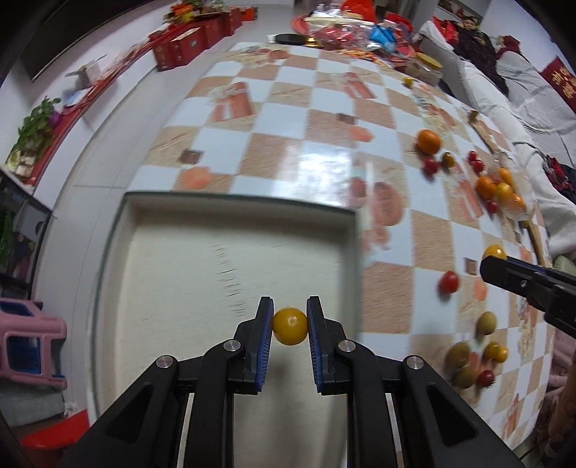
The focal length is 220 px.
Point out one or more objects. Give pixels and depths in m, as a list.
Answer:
- yellow fruit (290, 326): 0.106 m

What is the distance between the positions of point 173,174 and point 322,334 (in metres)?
0.216

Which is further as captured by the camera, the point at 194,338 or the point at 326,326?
the point at 194,338

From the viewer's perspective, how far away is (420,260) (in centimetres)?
19.8

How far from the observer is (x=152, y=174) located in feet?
0.669

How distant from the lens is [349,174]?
22.4cm

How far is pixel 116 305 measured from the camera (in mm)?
150

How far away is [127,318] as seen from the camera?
0.154 metres

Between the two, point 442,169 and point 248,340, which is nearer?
point 248,340

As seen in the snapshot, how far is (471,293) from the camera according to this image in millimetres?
189

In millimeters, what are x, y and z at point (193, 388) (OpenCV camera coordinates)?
(-36, 54, 65)

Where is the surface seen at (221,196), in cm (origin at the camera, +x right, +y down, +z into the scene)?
(-5.4, -3.9, 16.7)

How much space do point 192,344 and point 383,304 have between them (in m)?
0.167

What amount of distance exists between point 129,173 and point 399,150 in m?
1.132

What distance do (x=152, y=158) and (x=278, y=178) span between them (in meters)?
0.154

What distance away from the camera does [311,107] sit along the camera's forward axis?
26.0cm

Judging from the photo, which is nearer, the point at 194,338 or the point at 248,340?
the point at 248,340

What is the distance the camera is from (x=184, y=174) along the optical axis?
20.9cm
